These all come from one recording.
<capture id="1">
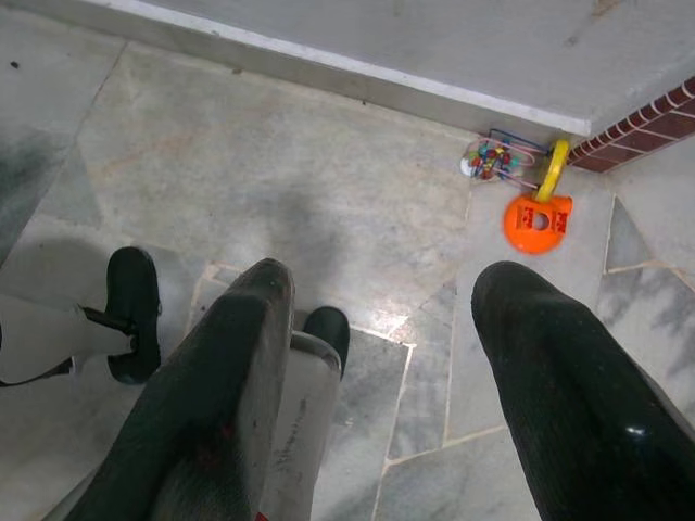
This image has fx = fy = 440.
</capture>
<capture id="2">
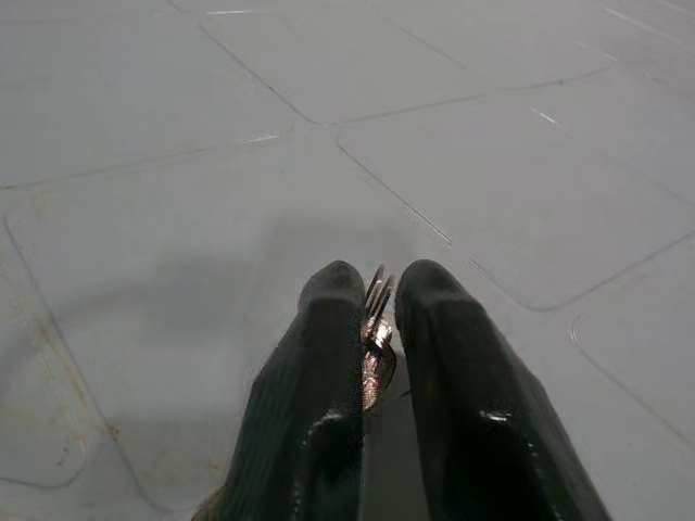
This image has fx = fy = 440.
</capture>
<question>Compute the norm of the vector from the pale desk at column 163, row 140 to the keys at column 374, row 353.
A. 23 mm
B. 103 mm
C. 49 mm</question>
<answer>B</answer>
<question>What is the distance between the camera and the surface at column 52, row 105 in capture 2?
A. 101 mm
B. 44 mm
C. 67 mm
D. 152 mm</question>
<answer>D</answer>
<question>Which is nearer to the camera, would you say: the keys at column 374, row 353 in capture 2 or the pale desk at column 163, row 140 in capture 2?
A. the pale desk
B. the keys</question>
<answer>B</answer>
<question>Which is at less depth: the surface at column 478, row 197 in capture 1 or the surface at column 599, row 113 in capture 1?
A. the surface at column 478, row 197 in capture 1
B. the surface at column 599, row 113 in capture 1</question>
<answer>B</answer>
